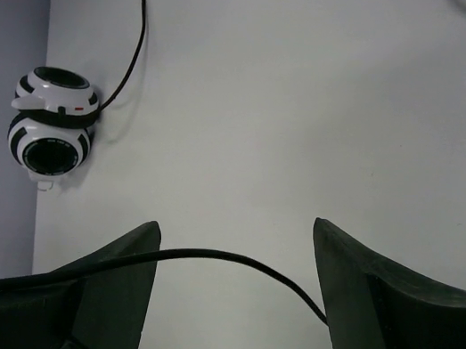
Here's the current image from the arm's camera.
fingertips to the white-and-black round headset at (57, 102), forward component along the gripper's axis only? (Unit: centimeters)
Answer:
around 26.9 centimeters
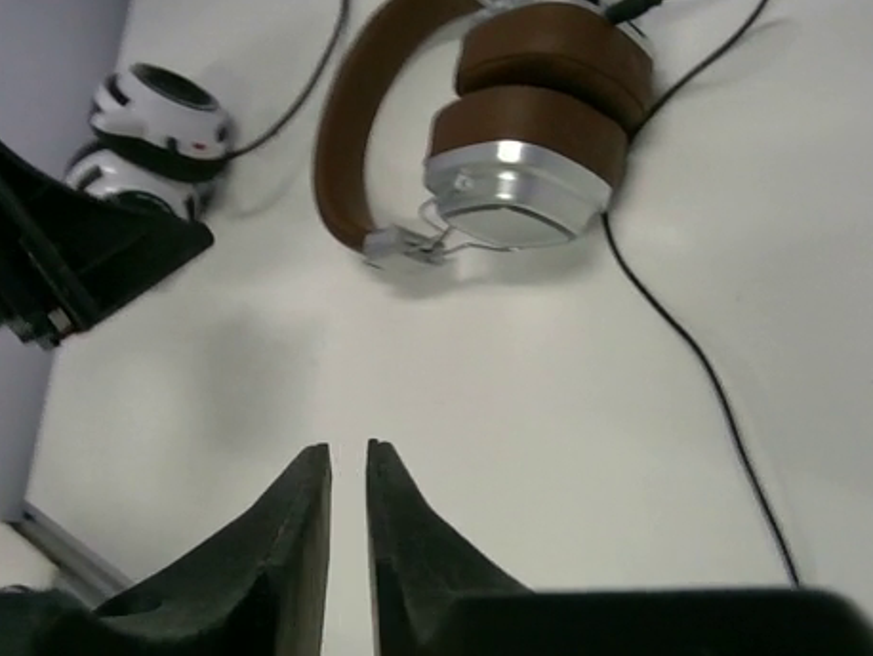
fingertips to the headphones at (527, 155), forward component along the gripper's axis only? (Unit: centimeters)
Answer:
around 15.6 centimeters
